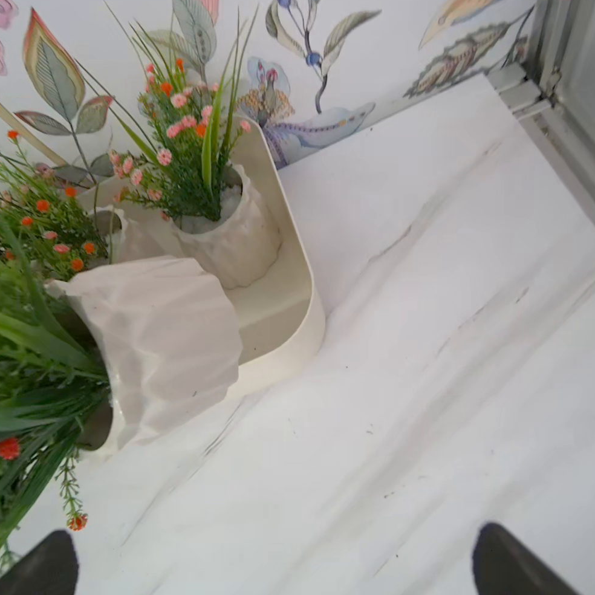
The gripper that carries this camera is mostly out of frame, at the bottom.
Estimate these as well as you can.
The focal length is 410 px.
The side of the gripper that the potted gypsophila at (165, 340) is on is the left.
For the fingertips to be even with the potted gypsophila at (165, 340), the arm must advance 11 centimetres.
